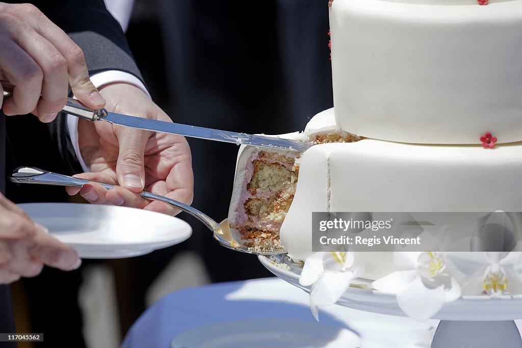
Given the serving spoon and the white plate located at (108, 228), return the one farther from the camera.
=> The serving spoon.
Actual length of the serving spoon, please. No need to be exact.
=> 0.25 m.
